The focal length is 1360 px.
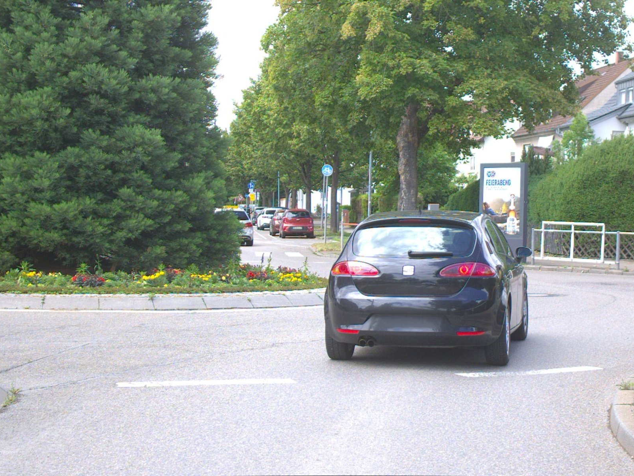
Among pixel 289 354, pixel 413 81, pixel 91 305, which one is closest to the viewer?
pixel 289 354

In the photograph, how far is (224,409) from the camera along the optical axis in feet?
33.7

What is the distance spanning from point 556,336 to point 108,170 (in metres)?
9.06

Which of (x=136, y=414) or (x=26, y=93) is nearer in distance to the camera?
(x=136, y=414)

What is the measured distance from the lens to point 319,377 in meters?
12.0

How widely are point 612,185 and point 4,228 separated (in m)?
19.5

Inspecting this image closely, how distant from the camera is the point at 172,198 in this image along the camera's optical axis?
22.4m

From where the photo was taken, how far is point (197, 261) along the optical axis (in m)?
22.7

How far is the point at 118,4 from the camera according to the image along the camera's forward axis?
2279 centimetres

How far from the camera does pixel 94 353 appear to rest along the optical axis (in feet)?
44.4

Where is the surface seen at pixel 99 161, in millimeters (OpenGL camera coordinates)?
(-3512, 1225, -22012)

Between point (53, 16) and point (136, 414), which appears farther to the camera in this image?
point (53, 16)

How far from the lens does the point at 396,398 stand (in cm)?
1063

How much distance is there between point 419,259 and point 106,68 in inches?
450

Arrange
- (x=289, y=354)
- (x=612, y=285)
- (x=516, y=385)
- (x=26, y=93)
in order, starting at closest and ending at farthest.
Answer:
1. (x=516, y=385)
2. (x=289, y=354)
3. (x=26, y=93)
4. (x=612, y=285)

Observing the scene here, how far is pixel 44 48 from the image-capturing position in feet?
74.2

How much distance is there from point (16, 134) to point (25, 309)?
457 centimetres

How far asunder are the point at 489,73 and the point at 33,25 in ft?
74.0

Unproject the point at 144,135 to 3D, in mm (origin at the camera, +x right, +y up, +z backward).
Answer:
(-2803, 1663, -22118)

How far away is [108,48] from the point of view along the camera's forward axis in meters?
22.3

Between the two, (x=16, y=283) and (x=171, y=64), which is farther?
(x=171, y=64)

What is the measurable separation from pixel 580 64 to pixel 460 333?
123 ft

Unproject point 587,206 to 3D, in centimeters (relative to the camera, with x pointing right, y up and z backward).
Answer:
(735, 85, -3685)
